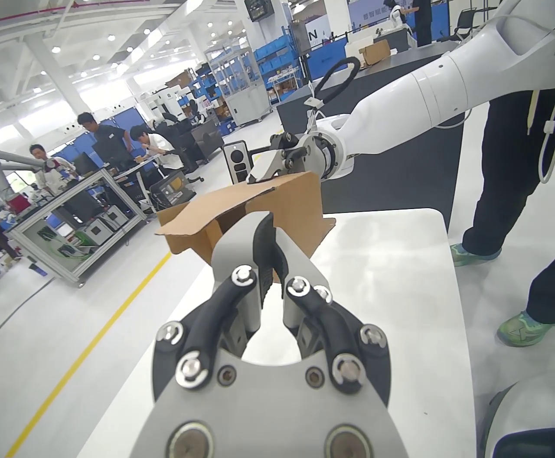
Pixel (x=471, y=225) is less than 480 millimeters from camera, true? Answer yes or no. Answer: No.
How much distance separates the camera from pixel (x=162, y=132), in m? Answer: Maybe 3.194 meters.
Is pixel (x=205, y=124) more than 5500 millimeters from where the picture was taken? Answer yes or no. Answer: No.
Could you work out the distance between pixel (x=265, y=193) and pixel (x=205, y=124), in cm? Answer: Looks like 475.1 centimeters.
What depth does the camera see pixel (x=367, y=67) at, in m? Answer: Somewhere near 0.870 meters.
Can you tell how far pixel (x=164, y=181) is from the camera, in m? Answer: Close to 2.825 meters.
